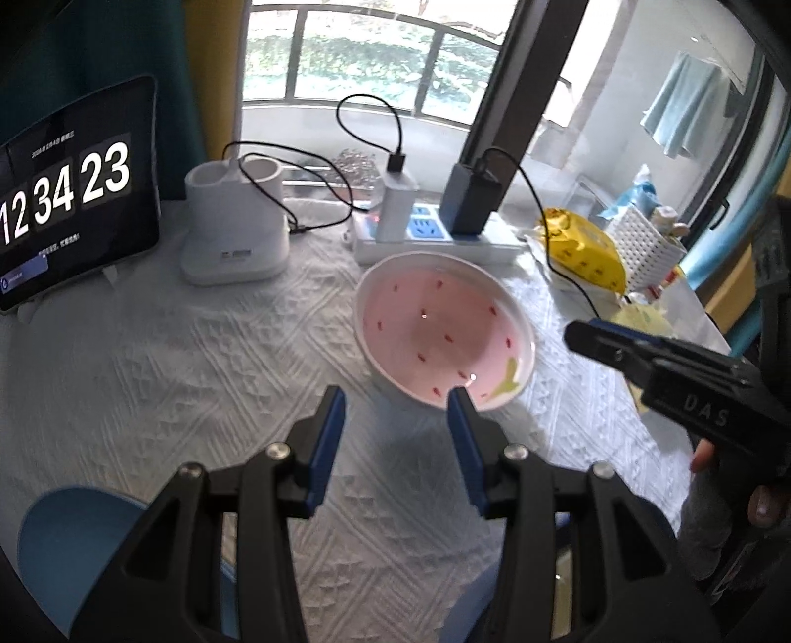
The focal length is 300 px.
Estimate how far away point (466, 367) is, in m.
0.224
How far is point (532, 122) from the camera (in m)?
0.334
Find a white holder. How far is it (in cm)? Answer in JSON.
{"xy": [233, 233], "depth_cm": 23.0}
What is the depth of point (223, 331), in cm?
19.9
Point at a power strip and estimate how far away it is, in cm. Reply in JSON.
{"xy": [420, 233], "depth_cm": 28.4}
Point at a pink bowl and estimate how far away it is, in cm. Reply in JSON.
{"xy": [445, 332], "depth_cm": 23.8}
